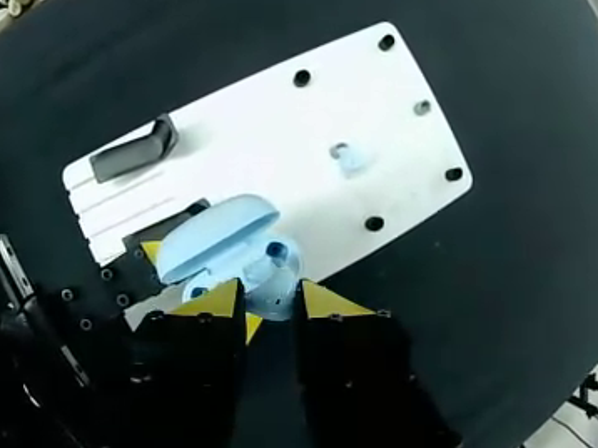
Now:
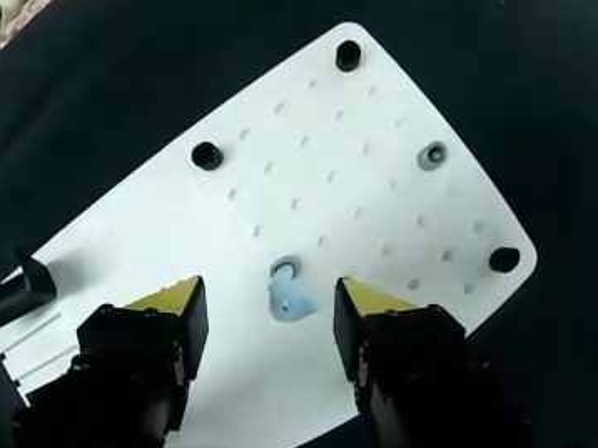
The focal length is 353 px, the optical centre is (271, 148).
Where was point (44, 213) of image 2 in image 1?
[157, 97]
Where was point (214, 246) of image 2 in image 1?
[305, 130]
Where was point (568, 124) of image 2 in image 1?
[502, 114]
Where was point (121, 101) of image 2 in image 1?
[236, 31]
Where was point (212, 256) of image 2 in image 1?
[304, 136]
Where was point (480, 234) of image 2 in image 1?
[442, 157]
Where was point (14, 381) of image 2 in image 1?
[86, 241]
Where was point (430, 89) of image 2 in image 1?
[426, 72]
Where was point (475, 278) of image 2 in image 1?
[436, 180]
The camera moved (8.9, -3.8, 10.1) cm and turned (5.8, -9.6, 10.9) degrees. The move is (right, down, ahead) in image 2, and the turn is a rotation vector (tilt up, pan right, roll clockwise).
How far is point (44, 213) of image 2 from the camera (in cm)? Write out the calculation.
Match in image 1: (157, 97)
Lens distortion: too large to triangulate
Estimated depth ≈ 17.8 cm
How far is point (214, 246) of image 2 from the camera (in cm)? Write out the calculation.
Match in image 1: (305, 130)
Lens distortion: small
Without the rotation = (305, 130) rotated by (-5.8, 9.6, -10.9) degrees = (365, 154)
Disparity in x = 365 - 214 = 151 px
Pixels from centre = 365 - 271 = 94 px
Depth = (focal length · move right - pixels from centre · move ahead) / disparity = (353 · 8.9 - 94 · 10.1) / 151 = (3141.7 - 949.4) / 151 = 2192.3 / 151 = 14.5 cm
